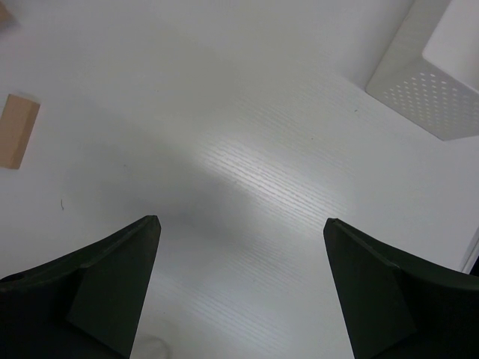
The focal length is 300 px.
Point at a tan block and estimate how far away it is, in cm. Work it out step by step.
Pixel: (16, 132)
Opposite edges: (4, 168), (24, 97)
Apparent span = √((24 - 4)² + (168 - 97)²) = 74 px
Real span ≈ 7.6 cm
Distance from the camera = focal length × real span / apparent span = 300 × 7.6 / 74 = 30.8 cm
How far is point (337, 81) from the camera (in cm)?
33.8
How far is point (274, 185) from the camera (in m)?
0.34
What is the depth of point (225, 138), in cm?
33.0
